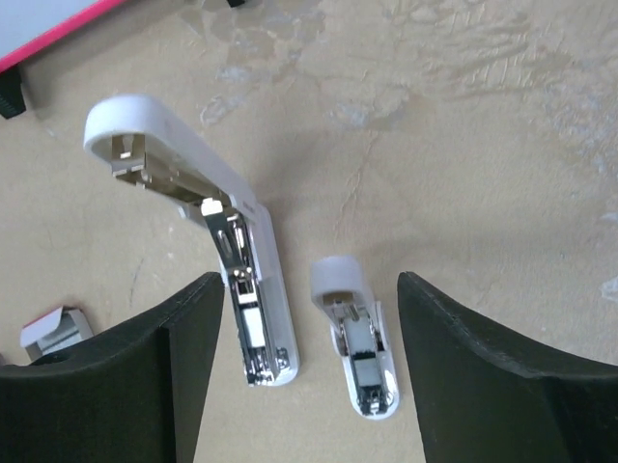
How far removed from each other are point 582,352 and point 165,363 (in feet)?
0.71

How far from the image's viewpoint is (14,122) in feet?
0.91

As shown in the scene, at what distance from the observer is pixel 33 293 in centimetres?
27.8

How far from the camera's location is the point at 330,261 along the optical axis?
173 millimetres

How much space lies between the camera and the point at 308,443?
0.802 feet

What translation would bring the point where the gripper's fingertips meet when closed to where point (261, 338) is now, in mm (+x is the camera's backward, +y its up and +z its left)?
(-68, -38, 25)

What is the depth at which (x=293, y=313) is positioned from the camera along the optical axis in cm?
24.3

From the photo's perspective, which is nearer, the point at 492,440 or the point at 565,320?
the point at 492,440

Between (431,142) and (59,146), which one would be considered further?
(59,146)

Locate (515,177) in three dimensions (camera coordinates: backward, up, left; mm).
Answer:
(-217, 28, -108)

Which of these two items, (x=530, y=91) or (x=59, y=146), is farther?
(x=59, y=146)

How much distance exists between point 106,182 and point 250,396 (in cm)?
16.0

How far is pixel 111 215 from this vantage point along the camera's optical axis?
0.26 metres

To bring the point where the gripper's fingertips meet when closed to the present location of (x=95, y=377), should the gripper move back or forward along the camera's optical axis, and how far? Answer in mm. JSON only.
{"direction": "back", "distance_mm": 86}

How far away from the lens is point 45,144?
10.69 inches

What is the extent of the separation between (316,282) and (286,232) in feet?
0.24

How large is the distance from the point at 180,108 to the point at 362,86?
0.11m

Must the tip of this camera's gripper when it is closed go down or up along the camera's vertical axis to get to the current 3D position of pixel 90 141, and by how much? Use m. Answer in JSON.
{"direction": "up", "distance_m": 0.047}

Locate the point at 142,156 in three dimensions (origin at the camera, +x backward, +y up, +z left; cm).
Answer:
(-14.1, 2.5, 5.6)

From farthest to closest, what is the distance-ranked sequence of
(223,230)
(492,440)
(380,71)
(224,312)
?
(224,312)
(380,71)
(223,230)
(492,440)

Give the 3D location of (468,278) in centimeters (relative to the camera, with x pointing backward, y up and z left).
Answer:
(-22.4, -2.5, -8.6)

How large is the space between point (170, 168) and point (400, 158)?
0.410ft

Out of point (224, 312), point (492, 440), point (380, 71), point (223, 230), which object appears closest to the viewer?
point (492, 440)

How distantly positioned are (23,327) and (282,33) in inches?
9.49

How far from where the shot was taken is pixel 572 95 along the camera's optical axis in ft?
0.69

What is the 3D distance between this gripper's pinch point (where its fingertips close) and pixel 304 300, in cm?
9.5

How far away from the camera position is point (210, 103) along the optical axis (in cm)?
24.9
